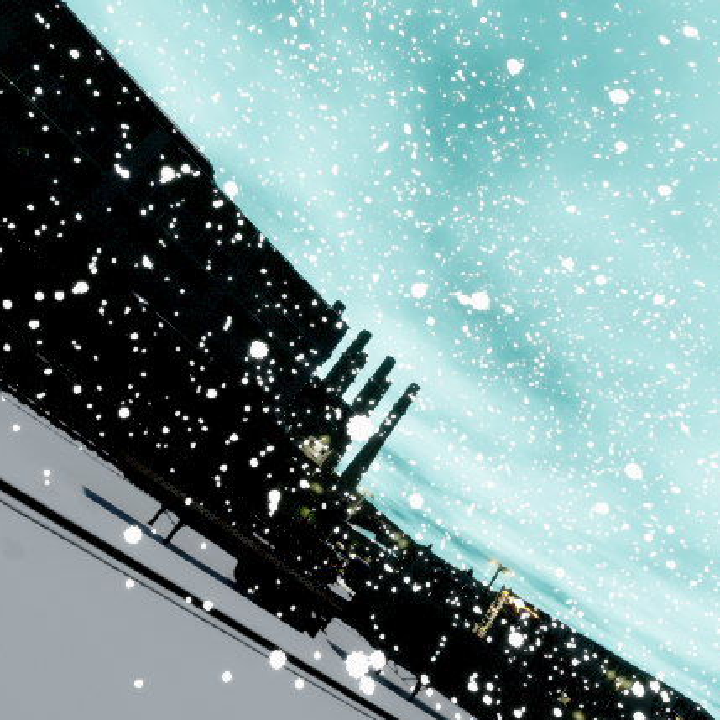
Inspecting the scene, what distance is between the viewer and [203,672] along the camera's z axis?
9.51 m

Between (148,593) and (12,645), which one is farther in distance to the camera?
(148,593)

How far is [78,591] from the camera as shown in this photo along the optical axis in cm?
866

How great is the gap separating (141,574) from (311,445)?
43295mm

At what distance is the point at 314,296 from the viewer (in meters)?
35.5

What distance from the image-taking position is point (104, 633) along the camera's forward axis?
8.00m

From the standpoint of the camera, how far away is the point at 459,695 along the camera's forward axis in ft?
78.1

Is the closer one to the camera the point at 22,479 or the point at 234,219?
the point at 22,479

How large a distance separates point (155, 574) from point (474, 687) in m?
7.09

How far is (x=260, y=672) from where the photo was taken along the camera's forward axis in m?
11.9

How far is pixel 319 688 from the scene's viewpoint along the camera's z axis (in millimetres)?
14171

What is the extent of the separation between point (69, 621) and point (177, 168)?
27448 mm

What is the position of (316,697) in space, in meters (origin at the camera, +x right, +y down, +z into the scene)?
(-1.16, 8.39, 13.25)

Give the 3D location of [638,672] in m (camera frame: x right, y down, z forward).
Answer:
(40.82, 46.54, 83.63)

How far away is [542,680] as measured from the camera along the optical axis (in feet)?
248

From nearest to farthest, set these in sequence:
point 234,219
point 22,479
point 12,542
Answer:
1. point 12,542
2. point 22,479
3. point 234,219

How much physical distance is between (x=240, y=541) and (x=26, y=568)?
9.92 metres

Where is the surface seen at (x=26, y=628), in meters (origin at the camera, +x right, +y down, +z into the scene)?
(-4.31, 3.45, 6.52)

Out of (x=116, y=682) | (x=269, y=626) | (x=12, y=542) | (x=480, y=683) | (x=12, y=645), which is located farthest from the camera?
(x=480, y=683)

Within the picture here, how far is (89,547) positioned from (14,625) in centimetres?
462

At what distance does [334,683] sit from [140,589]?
22.9 ft

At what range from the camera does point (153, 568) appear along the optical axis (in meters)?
11.9

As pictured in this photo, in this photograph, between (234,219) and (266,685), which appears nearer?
(266,685)
